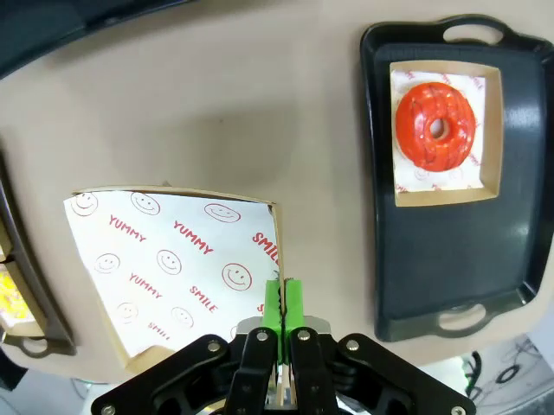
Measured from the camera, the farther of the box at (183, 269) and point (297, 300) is the box at (183, 269).
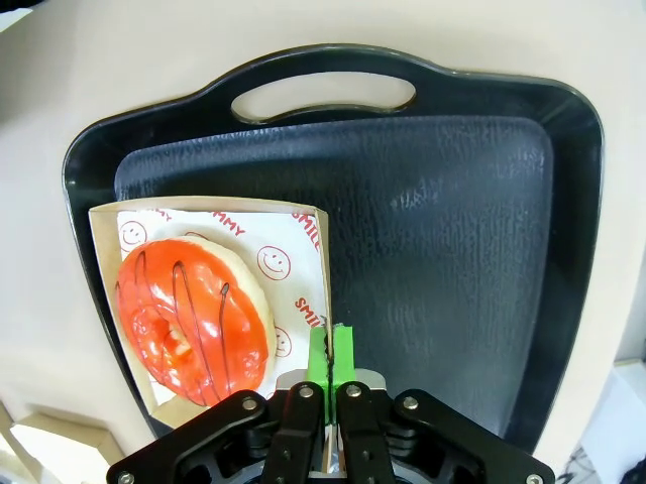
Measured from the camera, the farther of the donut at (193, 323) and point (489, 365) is point (489, 365).
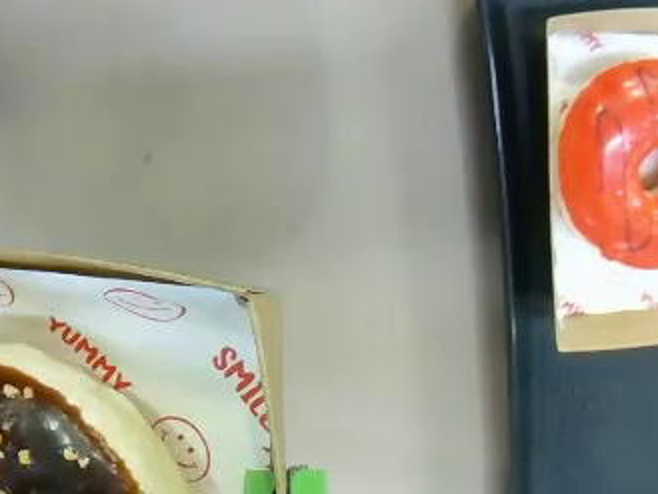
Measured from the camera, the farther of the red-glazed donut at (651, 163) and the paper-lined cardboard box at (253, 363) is the red-glazed donut.
